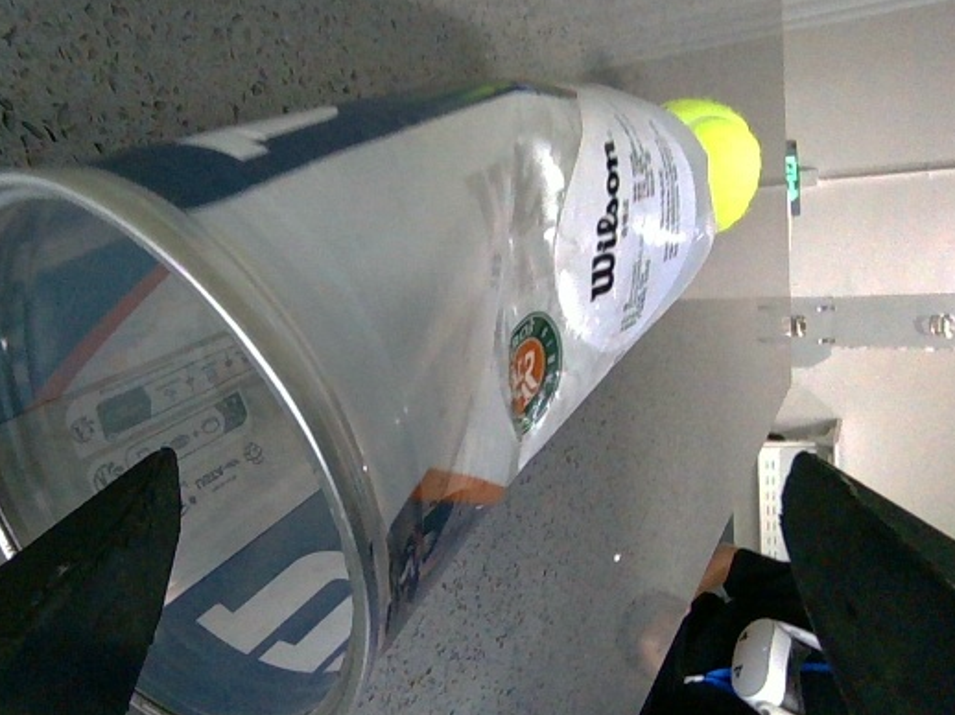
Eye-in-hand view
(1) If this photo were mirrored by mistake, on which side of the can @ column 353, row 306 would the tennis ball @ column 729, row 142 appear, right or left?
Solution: left
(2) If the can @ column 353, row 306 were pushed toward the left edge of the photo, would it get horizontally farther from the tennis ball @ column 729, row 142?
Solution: yes
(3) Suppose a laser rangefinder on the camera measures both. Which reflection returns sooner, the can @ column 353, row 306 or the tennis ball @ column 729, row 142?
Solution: the can
